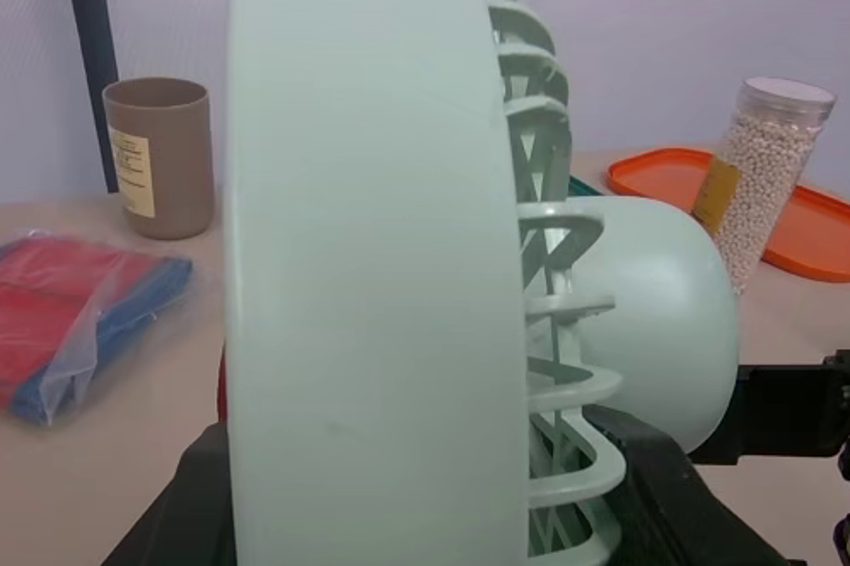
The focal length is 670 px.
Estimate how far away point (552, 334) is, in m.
0.072
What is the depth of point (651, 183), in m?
0.647
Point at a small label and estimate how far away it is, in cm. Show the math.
Pixel: (128, 147)
Edge pixels: (128, 134), (139, 215)
Apparent span = √((139 − 128)² + (215 − 134)²) = 82 px
True span ≈ 5.5 cm
Depth = focal length × true span / apparent span = 670 × 5.5 / 82 = 44.9 cm
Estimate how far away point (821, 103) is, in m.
0.420
